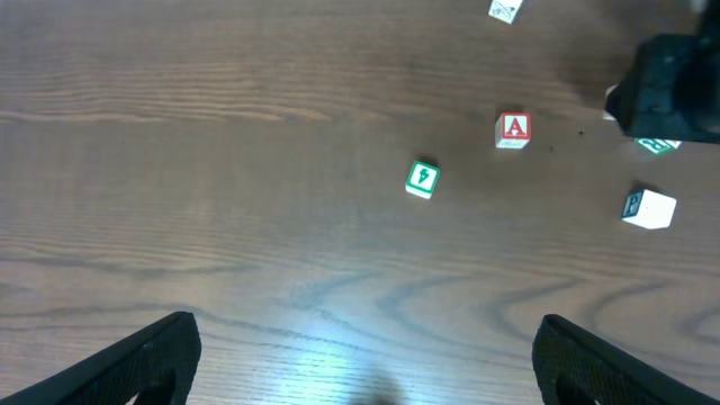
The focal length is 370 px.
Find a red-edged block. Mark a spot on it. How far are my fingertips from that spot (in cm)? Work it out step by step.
Where the fingertips would meet: pixel (358, 332), depth: about 9.5 cm
Red-edged block: pixel (513, 123), depth: about 39.0 cm
Ahead = object depth - fingertip depth = 39.0 - 9.5 = 29.5 cm
Right of the fingertips: about 16.3 cm
Down from the fingertips: about -11.9 cm
Straight-line distance = sqrt(ahead^2 + right^2 + down^2) = sqrt(29.5^2 + 16.3^2 + (-11.9)^2) = 35.7 cm
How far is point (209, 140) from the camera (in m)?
0.462
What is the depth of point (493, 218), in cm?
40.6
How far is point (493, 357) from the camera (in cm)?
38.3
